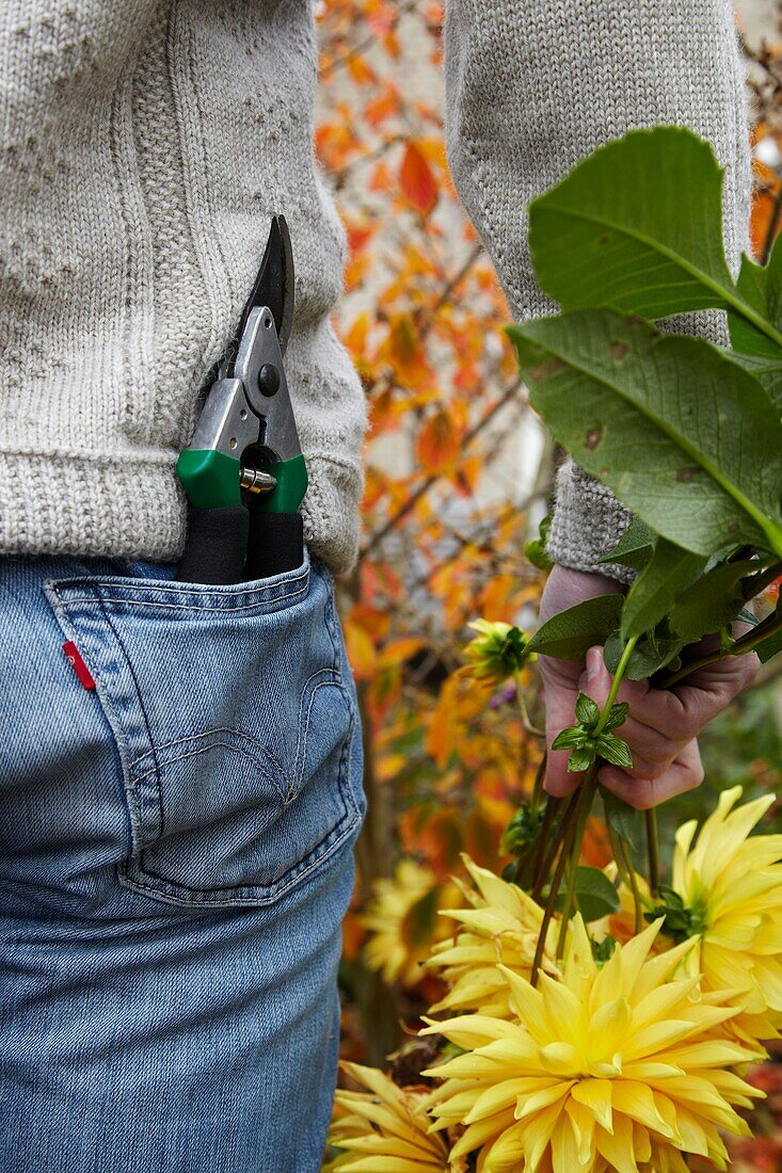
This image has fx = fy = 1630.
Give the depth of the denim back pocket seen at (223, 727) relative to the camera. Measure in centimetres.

64.5

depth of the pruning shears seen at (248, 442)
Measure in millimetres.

661

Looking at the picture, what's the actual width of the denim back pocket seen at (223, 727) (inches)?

5.2

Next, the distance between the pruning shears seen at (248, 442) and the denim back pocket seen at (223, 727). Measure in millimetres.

116

